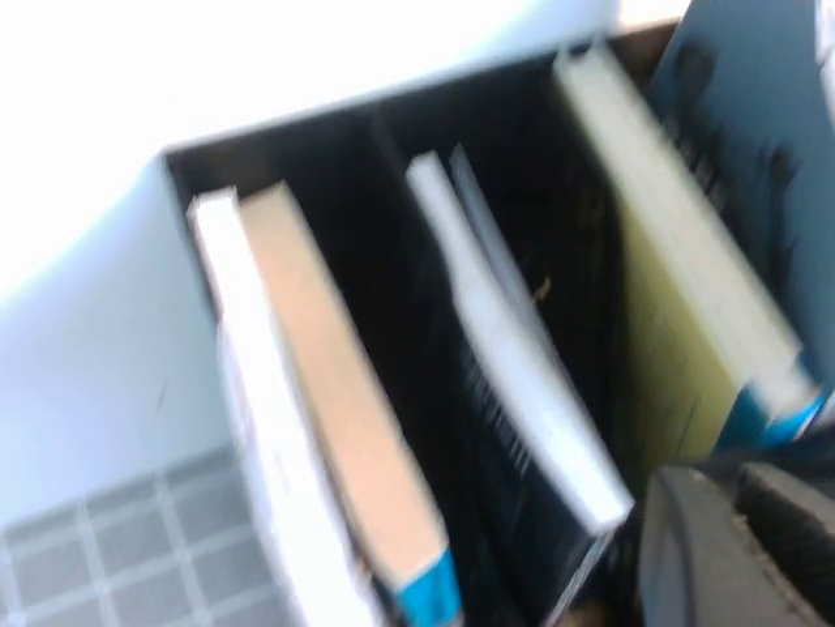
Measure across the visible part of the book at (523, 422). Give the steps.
Real size ≈ 17.1 cm
Endpoints: (420, 157), (584, 579)
Size in pixels = √((584 − 420)² + (579 − 157)²) = 453 px
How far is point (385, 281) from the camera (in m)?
0.369
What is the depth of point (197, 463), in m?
0.551
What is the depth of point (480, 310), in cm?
28.1
